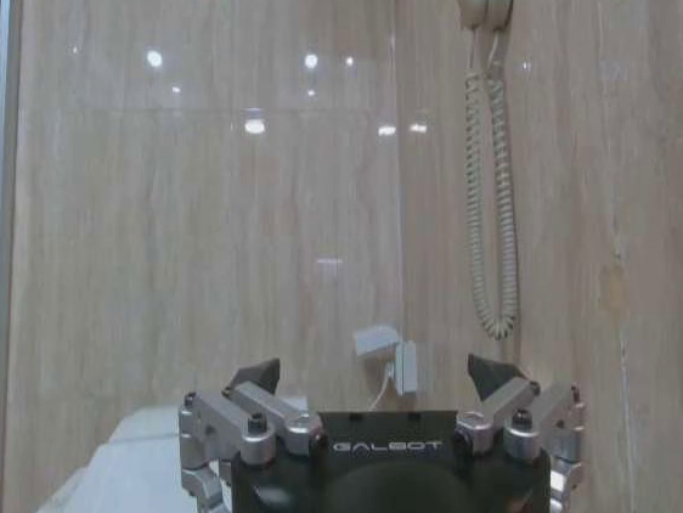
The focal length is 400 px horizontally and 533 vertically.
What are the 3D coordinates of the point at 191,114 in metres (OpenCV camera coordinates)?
(-0.340, -0.242, 0.919)

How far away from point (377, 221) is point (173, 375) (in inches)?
19.56

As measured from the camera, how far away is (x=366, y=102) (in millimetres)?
941

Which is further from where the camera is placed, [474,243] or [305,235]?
[305,235]

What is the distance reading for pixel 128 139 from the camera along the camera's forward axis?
0.903 m

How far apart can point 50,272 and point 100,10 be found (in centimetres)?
46.6

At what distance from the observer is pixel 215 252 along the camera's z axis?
0.875 m

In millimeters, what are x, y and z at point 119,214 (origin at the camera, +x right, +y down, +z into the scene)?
(-476, -68, 878)

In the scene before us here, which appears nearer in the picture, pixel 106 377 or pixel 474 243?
pixel 474 243

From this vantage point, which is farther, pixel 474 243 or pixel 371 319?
pixel 371 319

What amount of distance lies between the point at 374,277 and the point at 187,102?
522mm

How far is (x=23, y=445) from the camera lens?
805 mm

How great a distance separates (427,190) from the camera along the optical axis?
2.073 feet

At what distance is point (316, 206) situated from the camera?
901mm

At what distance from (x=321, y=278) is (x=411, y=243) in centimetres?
22.3

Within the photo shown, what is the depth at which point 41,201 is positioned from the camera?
87.4cm

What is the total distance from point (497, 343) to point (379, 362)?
1.660ft

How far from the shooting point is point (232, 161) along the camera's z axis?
907mm

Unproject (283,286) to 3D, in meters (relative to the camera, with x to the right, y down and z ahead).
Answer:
(-0.123, 0.049, 0.871)

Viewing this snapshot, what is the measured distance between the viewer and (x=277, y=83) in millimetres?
940

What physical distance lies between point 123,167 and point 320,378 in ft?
1.821
